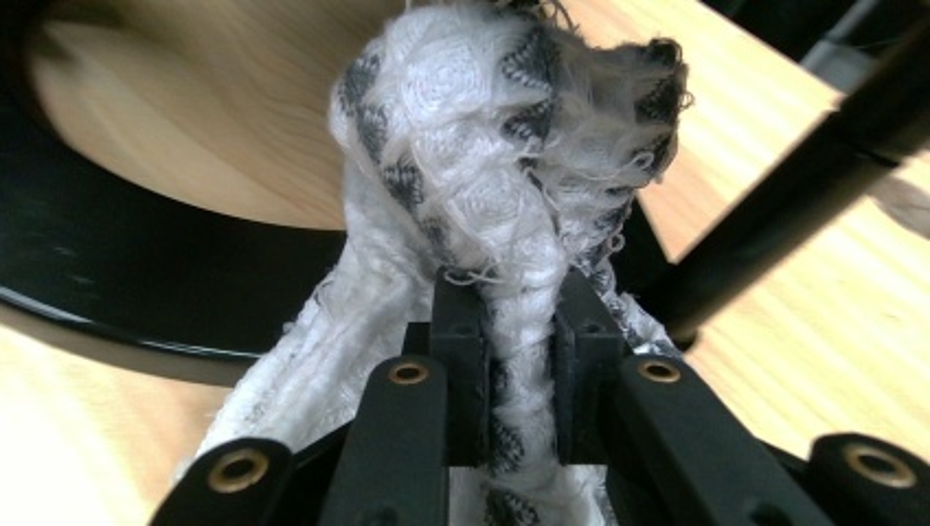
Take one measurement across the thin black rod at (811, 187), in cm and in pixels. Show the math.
Real size ~ 1.4 cm
Opposite edges: (783, 158), (836, 213)
Size in pixels = sqrt((836 - 783)**2 + (213 - 158)**2) = 76 px
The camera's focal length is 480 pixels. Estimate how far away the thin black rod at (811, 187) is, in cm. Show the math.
Distance from the camera = focal length * real size / size in pixels = 480 * 1.4 / 76 = 8.8 cm
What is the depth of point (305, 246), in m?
0.131
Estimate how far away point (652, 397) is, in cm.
6.2
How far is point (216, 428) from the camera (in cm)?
7.7
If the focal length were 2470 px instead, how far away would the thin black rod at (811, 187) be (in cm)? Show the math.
Distance from the camera = focal length * real size / size in pixels = 2470 * 1.4 / 76 = 45.5 cm
